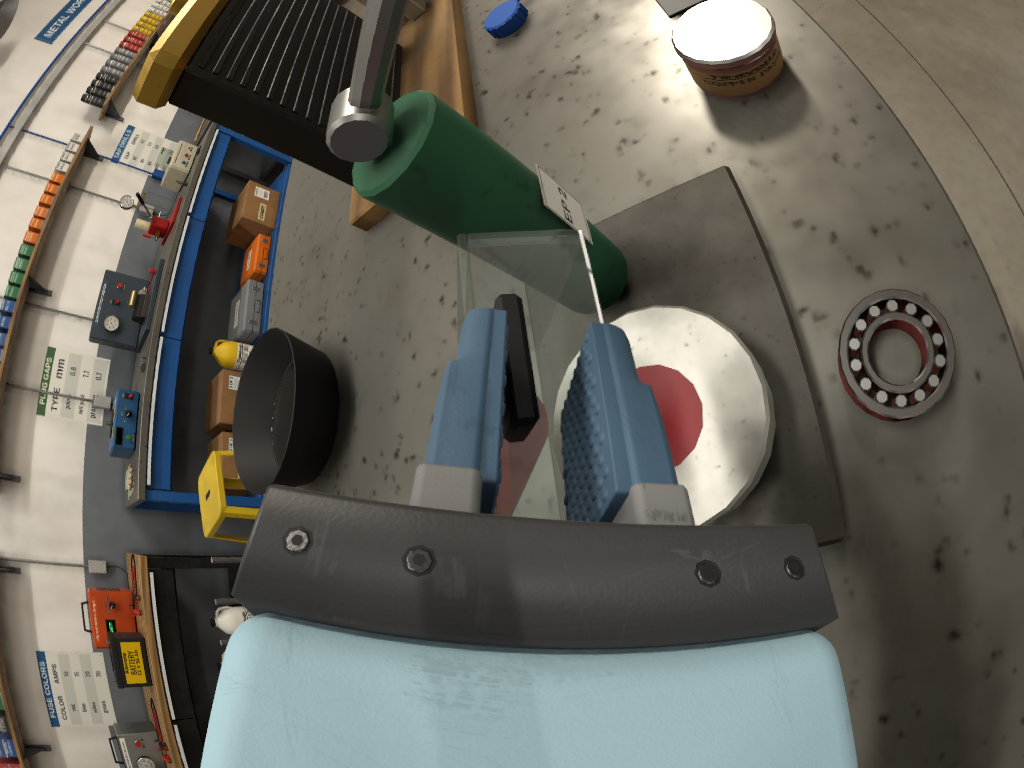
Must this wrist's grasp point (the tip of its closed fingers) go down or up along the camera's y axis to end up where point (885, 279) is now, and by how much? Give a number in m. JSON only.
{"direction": "up", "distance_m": 0.058}

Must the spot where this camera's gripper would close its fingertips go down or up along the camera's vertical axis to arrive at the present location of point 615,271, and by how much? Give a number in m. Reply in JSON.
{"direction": "up", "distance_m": 0.068}

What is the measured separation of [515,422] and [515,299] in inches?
1.43

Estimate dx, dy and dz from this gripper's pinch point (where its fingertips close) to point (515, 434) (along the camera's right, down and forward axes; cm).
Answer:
(-0.6, 1.9, 0.3)

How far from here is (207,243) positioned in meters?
2.797

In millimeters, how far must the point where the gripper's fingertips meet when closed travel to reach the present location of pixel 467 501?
63

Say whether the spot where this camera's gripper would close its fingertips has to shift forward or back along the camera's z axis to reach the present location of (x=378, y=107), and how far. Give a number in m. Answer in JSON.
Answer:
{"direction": "forward", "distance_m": 0.026}

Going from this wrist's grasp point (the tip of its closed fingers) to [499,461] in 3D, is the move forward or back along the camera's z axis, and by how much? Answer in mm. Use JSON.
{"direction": "back", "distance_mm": 44}

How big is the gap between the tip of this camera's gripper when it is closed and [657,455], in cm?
5.2

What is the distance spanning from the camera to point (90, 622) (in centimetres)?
153.8

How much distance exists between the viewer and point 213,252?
2.828 m

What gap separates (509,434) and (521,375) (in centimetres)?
2.0

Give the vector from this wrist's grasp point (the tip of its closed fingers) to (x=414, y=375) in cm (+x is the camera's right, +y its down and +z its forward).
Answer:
(-10.2, -0.4, 31.6)

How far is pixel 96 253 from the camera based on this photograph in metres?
2.069

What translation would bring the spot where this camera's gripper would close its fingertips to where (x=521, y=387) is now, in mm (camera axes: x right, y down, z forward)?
(-4, 5, -6)

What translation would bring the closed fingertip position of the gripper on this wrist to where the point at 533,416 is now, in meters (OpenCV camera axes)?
(-0.001, 0.013, -0.008)

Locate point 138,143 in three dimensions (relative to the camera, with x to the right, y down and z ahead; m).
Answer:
(-2.805, -1.806, 2.369)

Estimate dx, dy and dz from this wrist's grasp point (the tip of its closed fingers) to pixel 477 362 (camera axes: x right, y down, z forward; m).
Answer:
(-0.014, 0.000, -0.031)

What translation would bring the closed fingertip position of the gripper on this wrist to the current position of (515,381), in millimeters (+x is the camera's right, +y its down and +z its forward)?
(-6, 4, -5)
